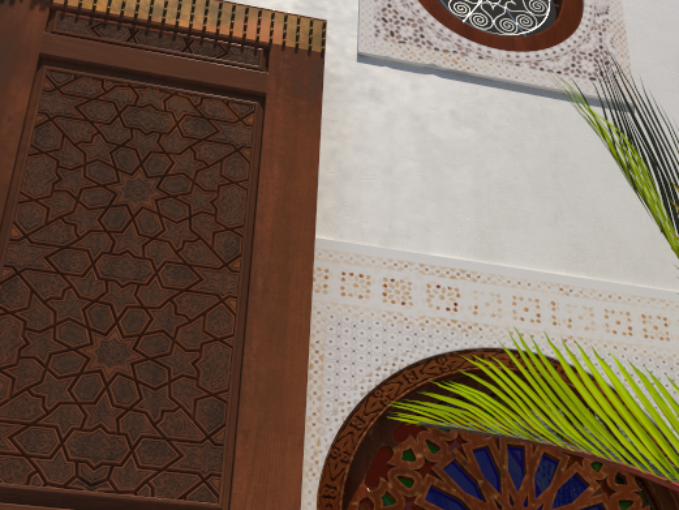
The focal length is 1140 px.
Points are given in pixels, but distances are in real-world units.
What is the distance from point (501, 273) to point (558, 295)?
108 millimetres

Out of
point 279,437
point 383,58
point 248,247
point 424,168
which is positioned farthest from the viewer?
point 383,58

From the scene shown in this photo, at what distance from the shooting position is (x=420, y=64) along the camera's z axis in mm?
2229

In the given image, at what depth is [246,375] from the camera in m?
1.69

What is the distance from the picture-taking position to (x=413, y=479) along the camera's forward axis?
5.72 feet

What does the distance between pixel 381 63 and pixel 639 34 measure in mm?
598

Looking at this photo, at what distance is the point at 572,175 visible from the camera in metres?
2.15

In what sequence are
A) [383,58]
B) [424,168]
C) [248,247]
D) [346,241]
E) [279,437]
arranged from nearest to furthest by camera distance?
[279,437] < [248,247] < [346,241] < [424,168] < [383,58]

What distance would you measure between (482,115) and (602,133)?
0.80m

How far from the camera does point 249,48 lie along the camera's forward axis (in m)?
2.07

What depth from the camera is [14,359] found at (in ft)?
5.38

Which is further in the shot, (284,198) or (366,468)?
(284,198)

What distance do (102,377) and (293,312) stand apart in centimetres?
31

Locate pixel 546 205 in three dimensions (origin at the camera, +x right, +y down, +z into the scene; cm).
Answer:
(38, -9, 210)

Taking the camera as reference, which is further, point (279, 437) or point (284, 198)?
point (284, 198)

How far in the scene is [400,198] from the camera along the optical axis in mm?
2034

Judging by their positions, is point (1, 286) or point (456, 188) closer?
point (1, 286)

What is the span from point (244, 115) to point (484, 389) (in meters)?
0.62

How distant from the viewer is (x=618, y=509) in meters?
1.78

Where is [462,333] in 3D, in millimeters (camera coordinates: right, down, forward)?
(204, 130, 1889)

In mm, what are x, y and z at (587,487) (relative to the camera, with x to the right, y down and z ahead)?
(401, 375, 1806)

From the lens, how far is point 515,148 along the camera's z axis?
85.1 inches

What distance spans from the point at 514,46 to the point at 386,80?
1.00ft
